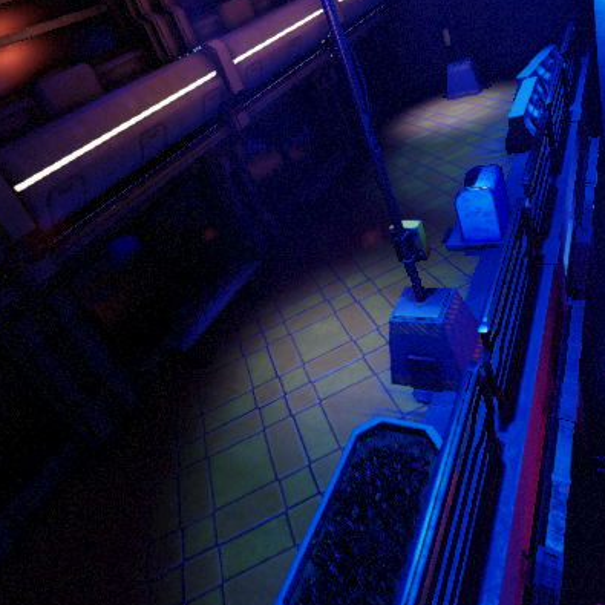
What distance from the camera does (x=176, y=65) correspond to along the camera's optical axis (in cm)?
805

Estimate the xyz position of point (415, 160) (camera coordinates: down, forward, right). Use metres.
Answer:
(-3.81, 12.71, 2.97)

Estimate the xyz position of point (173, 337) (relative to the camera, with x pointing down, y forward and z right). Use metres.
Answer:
(0.57, 8.56, -2.25)

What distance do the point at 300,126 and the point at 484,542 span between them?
11.0 m

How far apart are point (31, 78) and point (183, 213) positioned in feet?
12.0

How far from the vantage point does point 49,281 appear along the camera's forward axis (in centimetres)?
639

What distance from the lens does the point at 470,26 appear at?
1494 centimetres

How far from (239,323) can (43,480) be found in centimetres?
400

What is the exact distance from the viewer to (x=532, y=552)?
9282mm

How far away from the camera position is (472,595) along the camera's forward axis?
451 cm

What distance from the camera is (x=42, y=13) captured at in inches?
279

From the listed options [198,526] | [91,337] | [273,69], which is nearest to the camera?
[198,526]

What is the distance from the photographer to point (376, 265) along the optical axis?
31.1 feet

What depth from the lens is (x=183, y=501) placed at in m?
6.77

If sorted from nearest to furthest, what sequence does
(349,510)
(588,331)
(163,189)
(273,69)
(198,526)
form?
(349,510)
(198,526)
(163,189)
(273,69)
(588,331)

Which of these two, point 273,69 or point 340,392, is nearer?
point 340,392

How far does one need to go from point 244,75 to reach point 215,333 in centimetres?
514

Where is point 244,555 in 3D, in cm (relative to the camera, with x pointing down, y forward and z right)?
(277, 590, -67)

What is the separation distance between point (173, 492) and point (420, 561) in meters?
4.27

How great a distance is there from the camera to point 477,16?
14657mm

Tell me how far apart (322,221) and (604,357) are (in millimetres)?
7057

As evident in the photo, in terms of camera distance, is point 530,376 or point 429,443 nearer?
point 429,443
